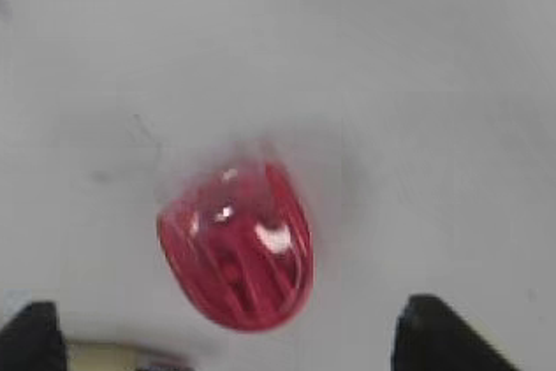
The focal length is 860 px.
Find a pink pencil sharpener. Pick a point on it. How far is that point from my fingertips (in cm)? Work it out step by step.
Where the fingertips would meet: at (223, 323), depth: about 12.1 cm
Pink pencil sharpener: at (236, 243), depth: about 22.5 cm
Ahead = object depth - fingertip depth = 22.5 - 12.1 = 10.4 cm
Right of the fingertips: about 0.2 cm
Down from the fingertips: about 0.1 cm
Straight-line distance = sqrt(ahead^2 + right^2 + down^2) = sqrt(10.4^2 + 0.2^2 + 0.1^2) = 10.4 cm
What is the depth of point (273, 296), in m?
0.226
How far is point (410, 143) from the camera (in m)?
0.231
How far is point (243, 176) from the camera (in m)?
0.227
